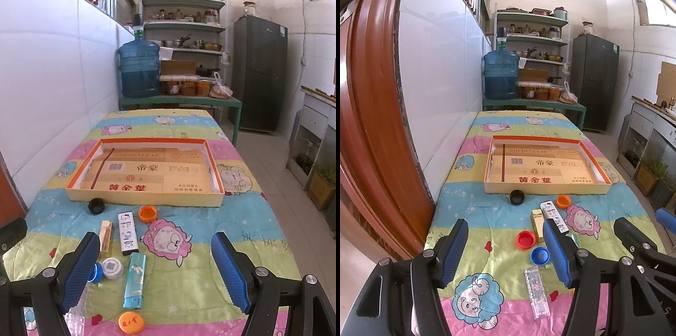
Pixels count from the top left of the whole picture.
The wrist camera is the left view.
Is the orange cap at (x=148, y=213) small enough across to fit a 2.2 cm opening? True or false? false
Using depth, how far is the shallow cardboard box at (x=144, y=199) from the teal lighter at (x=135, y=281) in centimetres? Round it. 15
